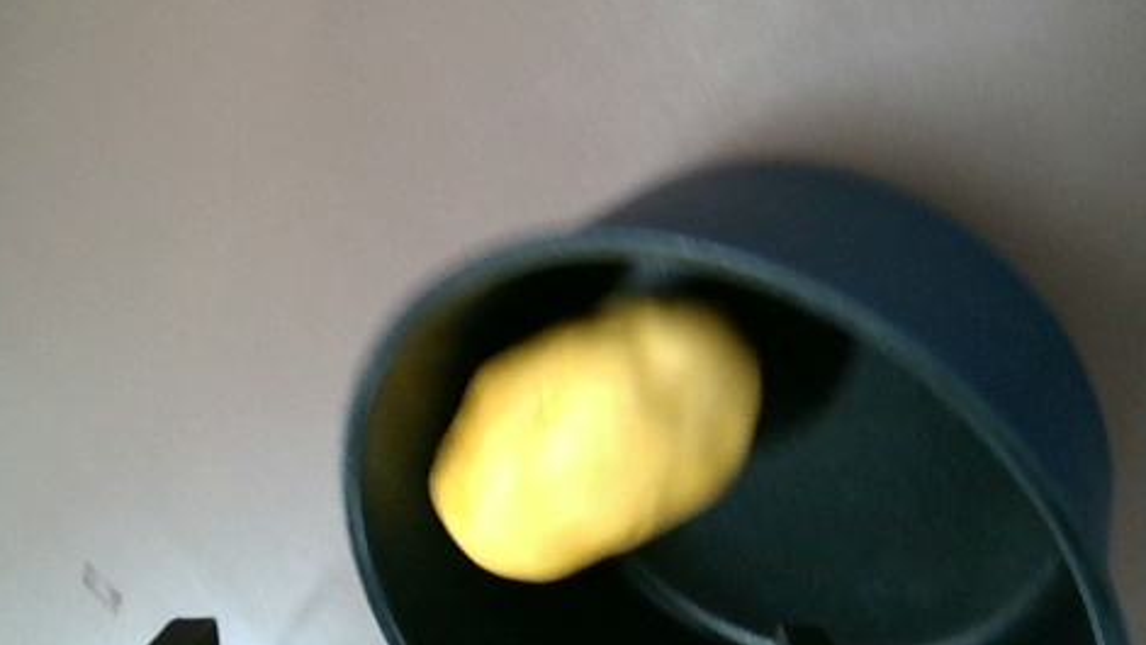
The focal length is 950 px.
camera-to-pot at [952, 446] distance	233 millimetres
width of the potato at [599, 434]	56 millimetres
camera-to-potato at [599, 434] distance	210 millimetres
